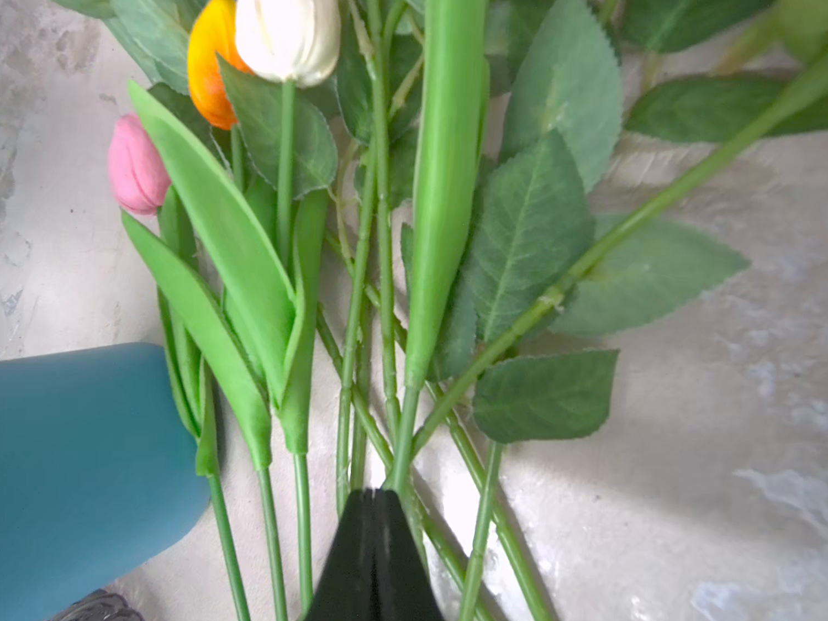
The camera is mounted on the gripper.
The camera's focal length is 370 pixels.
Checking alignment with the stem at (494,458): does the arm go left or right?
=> right
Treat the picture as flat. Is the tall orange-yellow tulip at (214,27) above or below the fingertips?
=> above
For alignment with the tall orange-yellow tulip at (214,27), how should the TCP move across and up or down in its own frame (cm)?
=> left: 6.0 cm, up: 11.1 cm
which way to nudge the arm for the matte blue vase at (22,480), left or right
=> left
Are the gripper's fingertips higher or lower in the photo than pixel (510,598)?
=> higher
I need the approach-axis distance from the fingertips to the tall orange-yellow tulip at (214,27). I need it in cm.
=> 10.2 cm
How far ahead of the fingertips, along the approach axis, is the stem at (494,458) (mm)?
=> 33 mm
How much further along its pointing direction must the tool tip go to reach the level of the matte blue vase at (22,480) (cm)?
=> 1.8 cm
